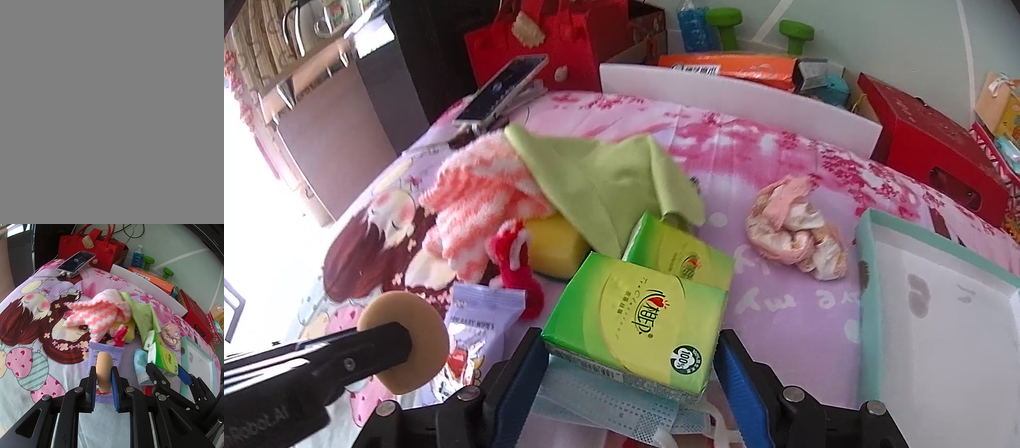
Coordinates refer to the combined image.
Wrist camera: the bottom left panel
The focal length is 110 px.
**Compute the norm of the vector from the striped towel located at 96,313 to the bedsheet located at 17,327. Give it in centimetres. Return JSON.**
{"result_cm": 17.6}

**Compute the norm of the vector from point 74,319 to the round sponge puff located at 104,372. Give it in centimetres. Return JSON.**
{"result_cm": 12.7}

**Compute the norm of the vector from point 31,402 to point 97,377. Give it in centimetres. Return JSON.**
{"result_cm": 13.8}

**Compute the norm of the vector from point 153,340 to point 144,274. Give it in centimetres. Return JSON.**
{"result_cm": 37.3}

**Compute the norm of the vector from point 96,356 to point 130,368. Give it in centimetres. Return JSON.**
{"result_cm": 7.9}

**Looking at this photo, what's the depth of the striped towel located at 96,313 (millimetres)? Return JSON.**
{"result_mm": 188}

